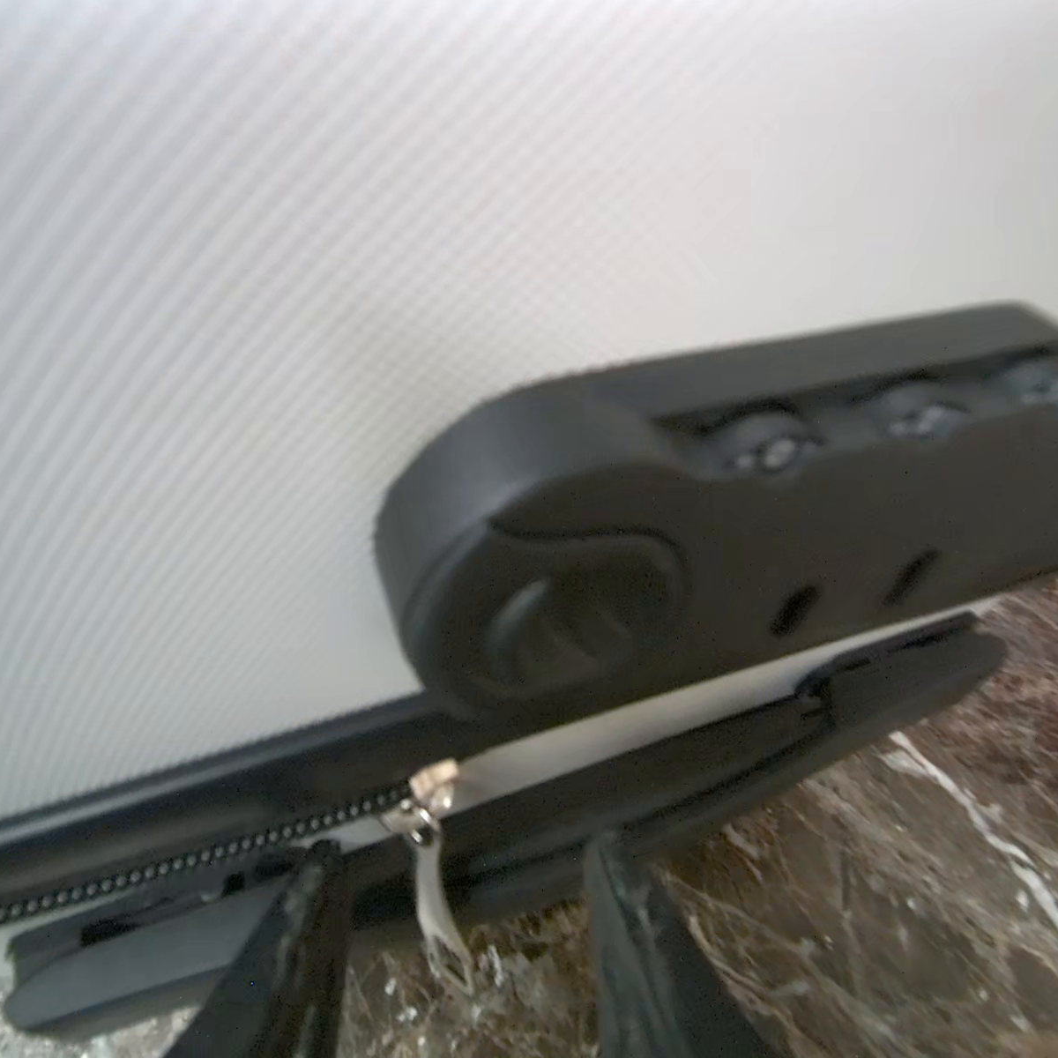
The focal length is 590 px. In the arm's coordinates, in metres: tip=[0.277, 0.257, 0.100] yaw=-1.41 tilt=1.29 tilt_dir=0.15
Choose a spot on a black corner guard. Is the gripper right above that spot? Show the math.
Black corner guard: pixel (130, 960)
Spot straight below the gripper: (459, 997)
Offset right in the image ≈ -0.051 m
Offset up in the image ≈ -0.011 m (measured in the arm's xy plane; from this camera angle, the point appears above the landing spot)
Image right, in the arm's axes = (cos(yaw), sin(yaw)) = (cos(-1.41), sin(-1.41)) = (0.160, -0.987)
Image up, in the arm's axes = (-sin(yaw), cos(yaw)) = (0.987, 0.160)
Move = offset right × image right + offset up × image up = -0.051 × (0.160, -0.987) + (-0.011) × (0.987, 0.160) = (-0.019, 0.049) m
Goal = tip + move = (0.277, 0.257) + (-0.019, 0.049) = (0.258, 0.306) m
Distance to move = √((-0.019)² + 0.049²) = 0.053 m
Lined up (within 0.02 m)? 0.053 ≥ 0.02, so no
